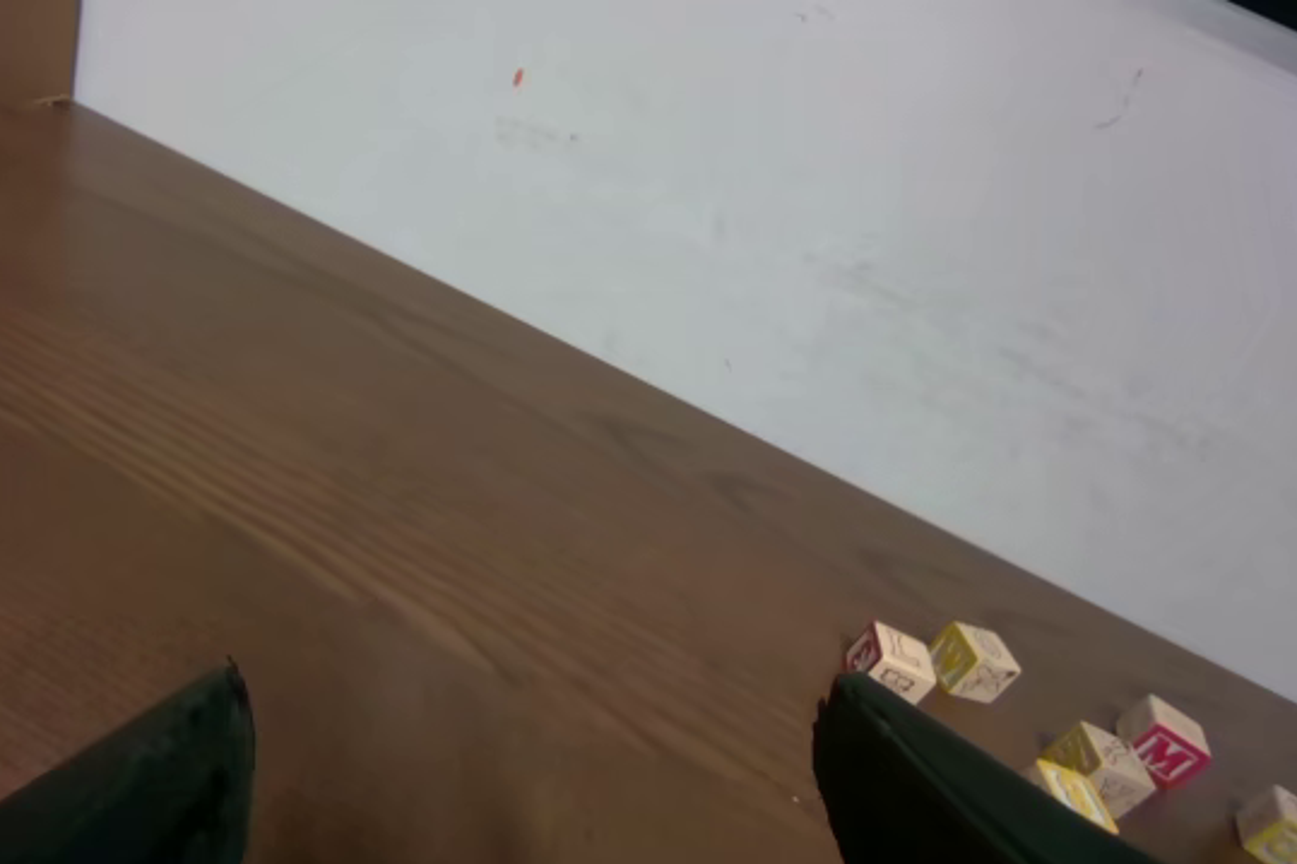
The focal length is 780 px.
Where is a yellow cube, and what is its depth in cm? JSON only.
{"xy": [1257, 819], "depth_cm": 42.4}
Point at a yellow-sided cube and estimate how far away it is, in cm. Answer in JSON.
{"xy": [978, 670], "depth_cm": 41.8}
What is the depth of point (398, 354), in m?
0.500
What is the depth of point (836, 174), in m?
0.517
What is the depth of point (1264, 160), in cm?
45.9
